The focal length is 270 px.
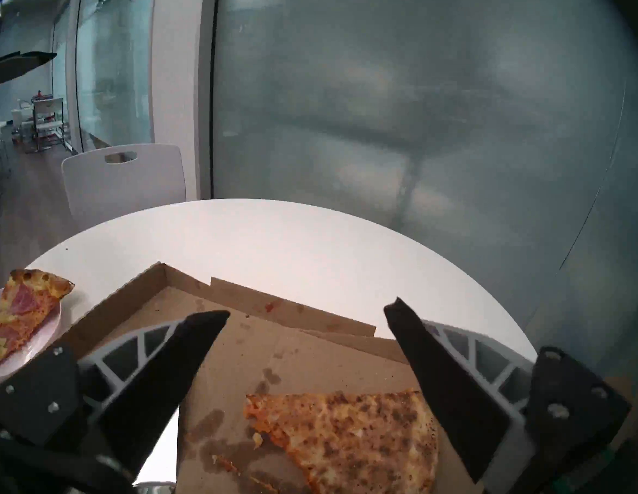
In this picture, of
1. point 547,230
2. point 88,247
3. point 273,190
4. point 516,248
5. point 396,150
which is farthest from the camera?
point 273,190

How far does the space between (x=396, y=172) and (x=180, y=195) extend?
0.93 metres

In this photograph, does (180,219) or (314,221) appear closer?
(180,219)

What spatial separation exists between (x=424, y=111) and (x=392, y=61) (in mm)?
161

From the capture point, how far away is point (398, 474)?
0.21 meters

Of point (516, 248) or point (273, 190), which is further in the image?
point (273, 190)

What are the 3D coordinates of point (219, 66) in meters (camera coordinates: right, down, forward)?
(-0.417, -0.771, 1.016)

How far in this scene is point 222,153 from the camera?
1.19m

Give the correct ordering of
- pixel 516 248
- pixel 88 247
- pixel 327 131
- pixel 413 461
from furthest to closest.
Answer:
pixel 327 131, pixel 516 248, pixel 88 247, pixel 413 461

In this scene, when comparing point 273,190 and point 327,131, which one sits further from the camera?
point 273,190

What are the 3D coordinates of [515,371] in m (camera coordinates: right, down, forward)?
(0.053, 0.033, 0.064)

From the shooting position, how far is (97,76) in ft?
6.60

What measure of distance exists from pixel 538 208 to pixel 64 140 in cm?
537.9

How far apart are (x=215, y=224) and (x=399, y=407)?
1.631ft

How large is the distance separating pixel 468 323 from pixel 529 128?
18.20 inches

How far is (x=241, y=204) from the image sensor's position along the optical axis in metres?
0.69

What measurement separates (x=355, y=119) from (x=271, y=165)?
1.328 feet

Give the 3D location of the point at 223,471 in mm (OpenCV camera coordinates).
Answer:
(-84, 203, 203)

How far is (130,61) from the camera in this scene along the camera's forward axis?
1.52m

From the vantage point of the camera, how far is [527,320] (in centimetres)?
65.2

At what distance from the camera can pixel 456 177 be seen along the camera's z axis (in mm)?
667

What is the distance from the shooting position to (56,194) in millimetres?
2220

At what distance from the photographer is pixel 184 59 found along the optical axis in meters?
1.03
